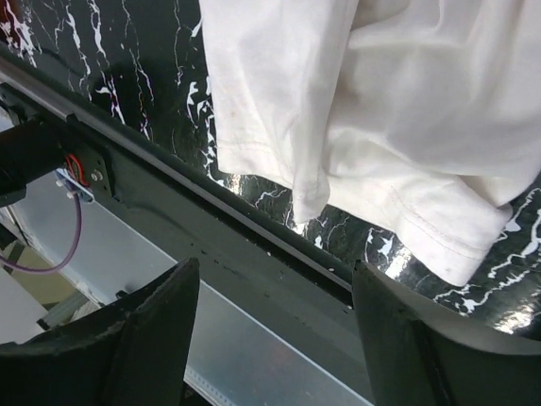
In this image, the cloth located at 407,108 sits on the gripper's right.
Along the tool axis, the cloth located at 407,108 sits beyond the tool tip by 6 cm.
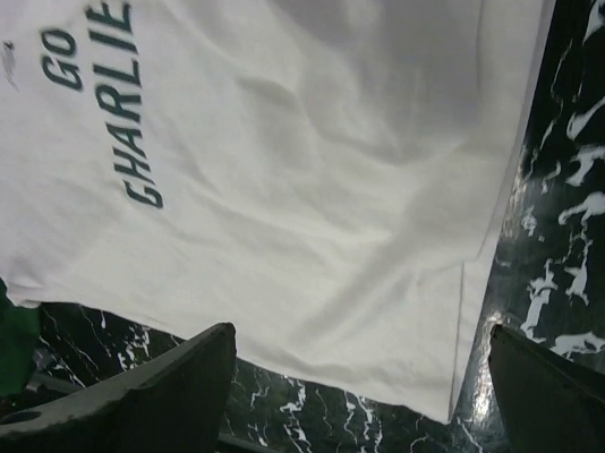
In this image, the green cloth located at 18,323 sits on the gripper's left.
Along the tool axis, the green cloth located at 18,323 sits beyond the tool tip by 15 cm.
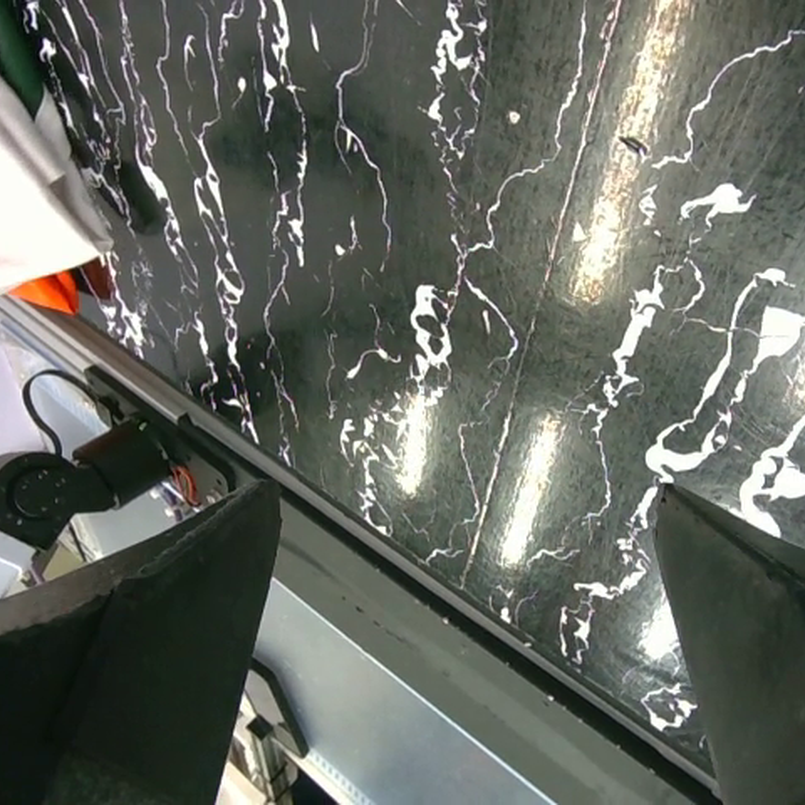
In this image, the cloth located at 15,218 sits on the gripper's left.
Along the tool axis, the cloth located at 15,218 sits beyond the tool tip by 28 cm.
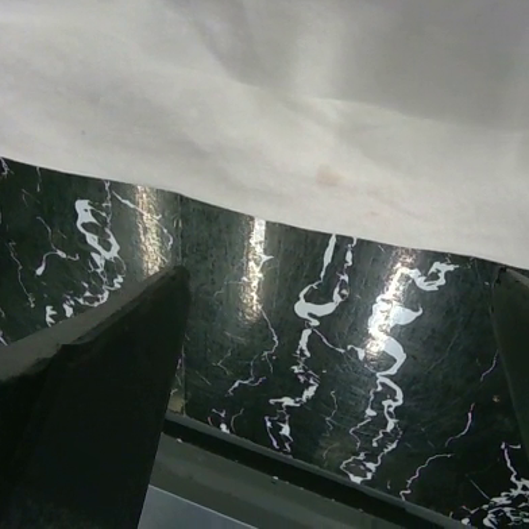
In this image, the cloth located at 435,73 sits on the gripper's right.
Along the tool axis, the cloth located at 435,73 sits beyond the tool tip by 4 cm.
